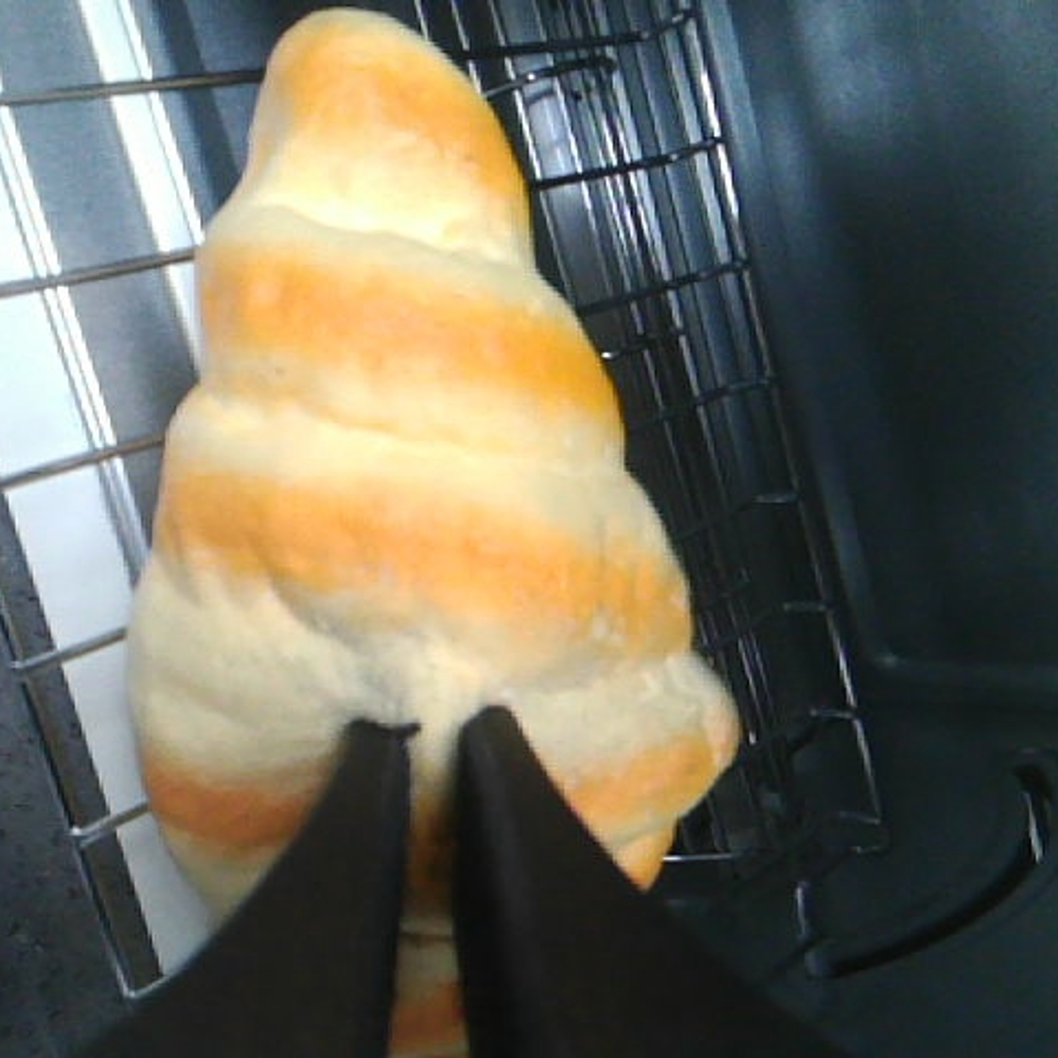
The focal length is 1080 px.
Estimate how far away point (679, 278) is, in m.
0.278
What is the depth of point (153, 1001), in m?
0.067
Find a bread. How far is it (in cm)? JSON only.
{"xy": [393, 444], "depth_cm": 11.8}
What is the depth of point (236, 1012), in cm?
6.5
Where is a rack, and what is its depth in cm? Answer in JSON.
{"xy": [699, 333], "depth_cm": 28.8}
